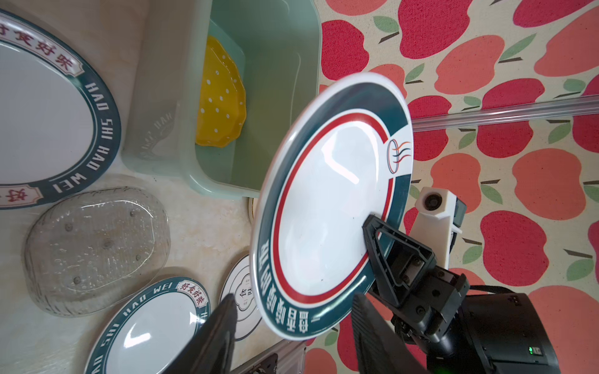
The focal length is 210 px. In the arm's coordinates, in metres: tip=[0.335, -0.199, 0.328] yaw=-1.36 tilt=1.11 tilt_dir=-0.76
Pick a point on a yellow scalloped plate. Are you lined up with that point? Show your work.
Yellow scalloped plate: at (221, 114)
Where the gripper would land if lowered straight down: (256, 293)
Gap right in the image ≈ 0.204 m, after correcting for the viewing angle (in raw pixels, the point is left of the landing spot)
Gap up in the image ≈ 0.203 m
Image right, in the arm's axes = (cos(yaw), sin(yaw)) = (cos(-1.36), sin(-1.36)) = (0.209, -0.978)
Image up, in the arm's axes = (-sin(yaw), cos(yaw)) = (0.978, 0.209)
Move = gap right · image right + gap up · image up = 0.204 · (0.209, -0.978) + 0.203 · (0.978, 0.209) = (0.241, -0.157) m
Goal = tip + move = (0.335, -0.199) + (0.241, -0.157) = (0.576, -0.356) m
Distance to move = √(0.241² + (-0.157)²) = 0.288 m
Lined up (within 0.02 m)? 0.288 ≥ 0.02, so no
